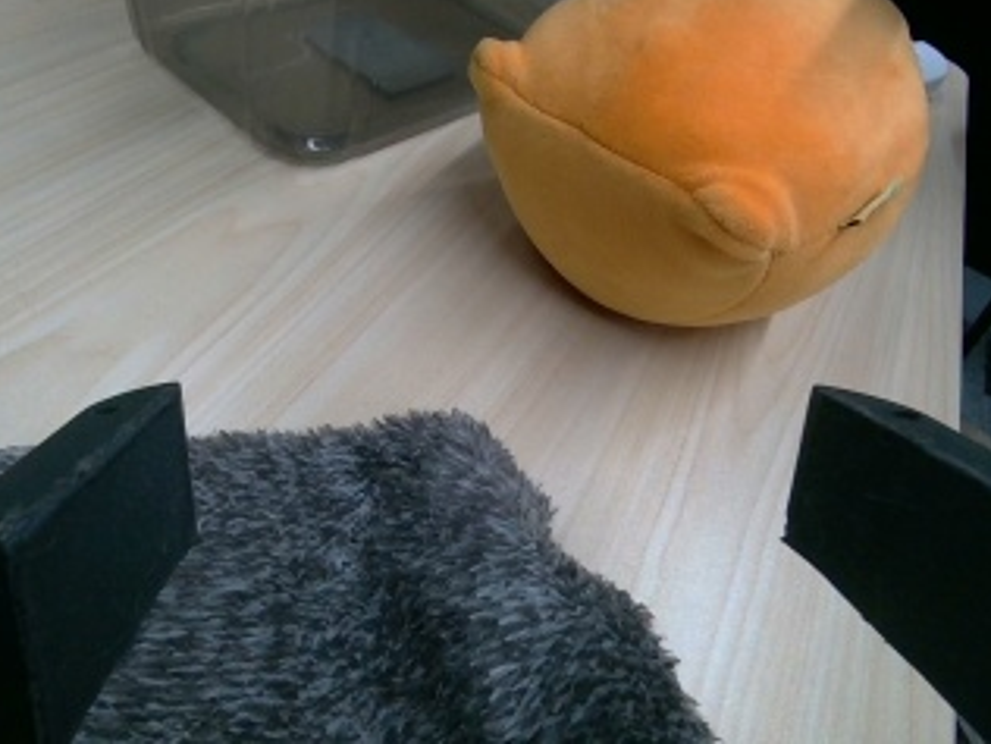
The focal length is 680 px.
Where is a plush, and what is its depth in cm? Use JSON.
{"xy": [704, 117], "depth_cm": 17.3}
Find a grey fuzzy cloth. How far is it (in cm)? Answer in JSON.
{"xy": [381, 610], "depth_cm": 14.4}
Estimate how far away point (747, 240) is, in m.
0.172
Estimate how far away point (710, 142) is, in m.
0.172
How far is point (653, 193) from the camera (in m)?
0.178
